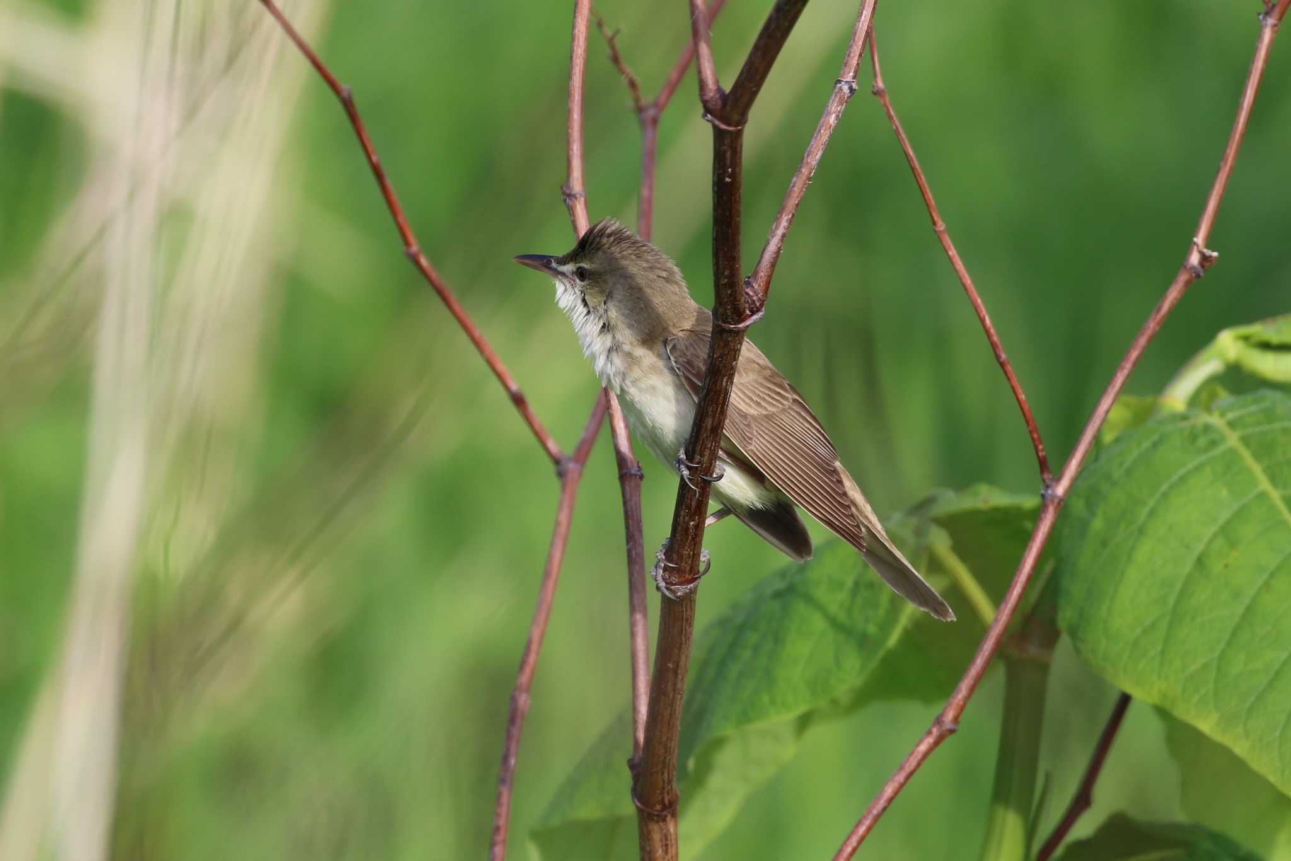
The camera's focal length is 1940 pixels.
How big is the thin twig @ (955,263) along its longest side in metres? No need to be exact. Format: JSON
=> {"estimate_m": 0.15}
